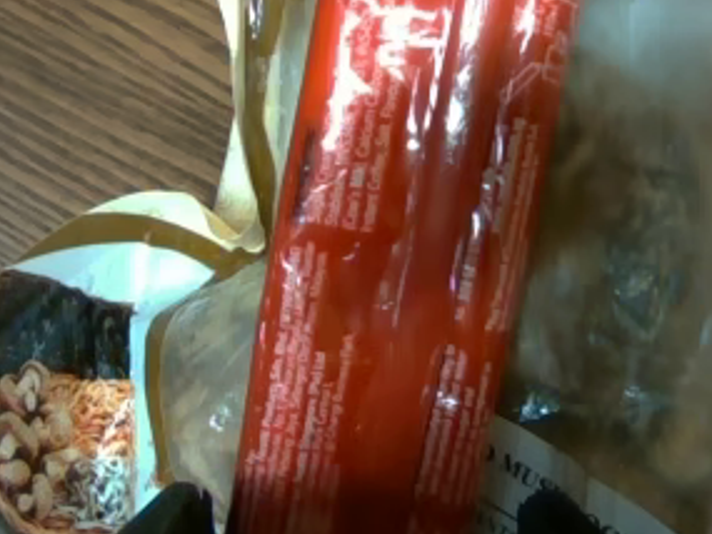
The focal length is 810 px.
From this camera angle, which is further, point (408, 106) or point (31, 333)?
point (31, 333)

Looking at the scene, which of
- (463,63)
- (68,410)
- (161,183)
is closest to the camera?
(463,63)

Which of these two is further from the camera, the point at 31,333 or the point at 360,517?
the point at 31,333

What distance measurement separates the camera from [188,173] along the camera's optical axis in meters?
0.151

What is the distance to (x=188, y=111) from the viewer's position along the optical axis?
0.495ft

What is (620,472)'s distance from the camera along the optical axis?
92mm

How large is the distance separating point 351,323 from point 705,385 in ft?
0.132

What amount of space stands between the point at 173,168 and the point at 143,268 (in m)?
0.037

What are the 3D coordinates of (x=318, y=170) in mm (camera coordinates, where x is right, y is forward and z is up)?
(-4, 88, 11)

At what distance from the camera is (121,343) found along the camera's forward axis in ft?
0.393

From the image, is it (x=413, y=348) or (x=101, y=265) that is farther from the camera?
(x=101, y=265)

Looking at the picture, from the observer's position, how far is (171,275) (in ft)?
0.394

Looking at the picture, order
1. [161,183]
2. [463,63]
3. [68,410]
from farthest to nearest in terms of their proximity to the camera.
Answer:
[161,183] → [68,410] → [463,63]

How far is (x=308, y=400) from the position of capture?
90 mm

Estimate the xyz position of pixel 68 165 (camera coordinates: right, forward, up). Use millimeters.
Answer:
(-57, 162, 20)

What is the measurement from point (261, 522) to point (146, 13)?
0.341 ft

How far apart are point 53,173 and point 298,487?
10.1cm

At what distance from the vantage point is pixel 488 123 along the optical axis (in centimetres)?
8.6

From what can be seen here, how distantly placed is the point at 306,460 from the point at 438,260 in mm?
26

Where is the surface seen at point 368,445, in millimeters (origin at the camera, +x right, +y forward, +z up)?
(1, 89, -19)

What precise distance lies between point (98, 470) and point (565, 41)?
87 millimetres

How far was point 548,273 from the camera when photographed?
9.6 cm

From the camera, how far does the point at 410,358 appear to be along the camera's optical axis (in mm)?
88
